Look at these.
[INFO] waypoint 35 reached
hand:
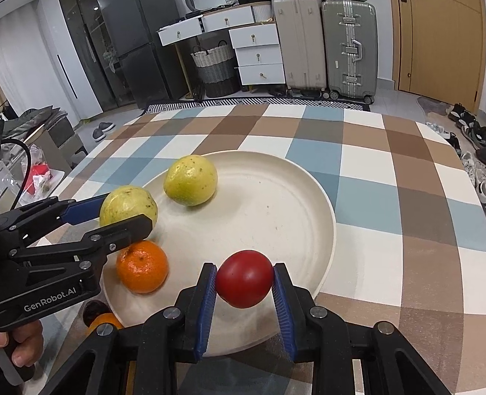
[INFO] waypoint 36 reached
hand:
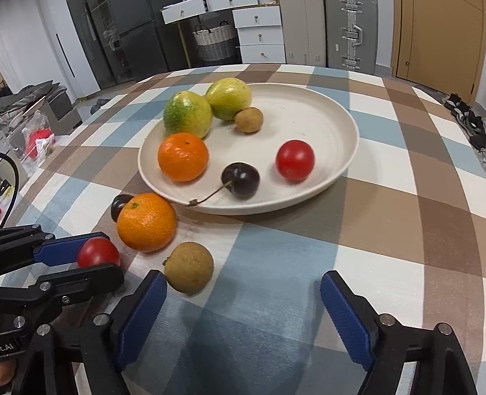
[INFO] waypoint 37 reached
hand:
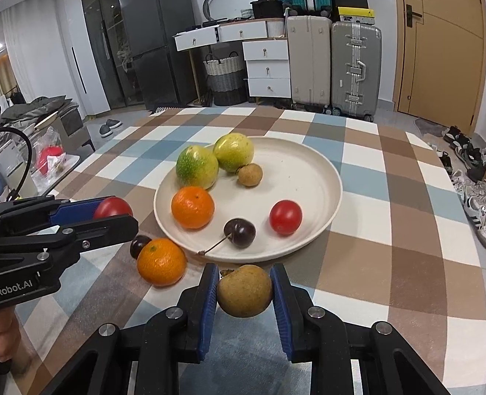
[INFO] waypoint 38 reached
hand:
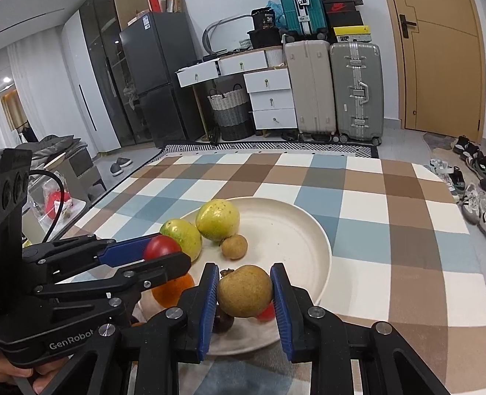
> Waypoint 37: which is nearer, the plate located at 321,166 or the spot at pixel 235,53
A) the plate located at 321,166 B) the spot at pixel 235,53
A
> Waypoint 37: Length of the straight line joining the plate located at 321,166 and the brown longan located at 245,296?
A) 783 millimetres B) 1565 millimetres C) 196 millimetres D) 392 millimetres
C
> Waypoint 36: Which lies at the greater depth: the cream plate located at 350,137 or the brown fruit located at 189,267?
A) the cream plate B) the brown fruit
A
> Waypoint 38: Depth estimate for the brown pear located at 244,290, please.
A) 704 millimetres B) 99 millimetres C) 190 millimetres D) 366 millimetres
B
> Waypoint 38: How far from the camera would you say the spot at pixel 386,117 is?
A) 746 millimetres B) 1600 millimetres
B
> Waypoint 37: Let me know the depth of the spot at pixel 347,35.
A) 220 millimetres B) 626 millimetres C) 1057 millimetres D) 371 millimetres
C
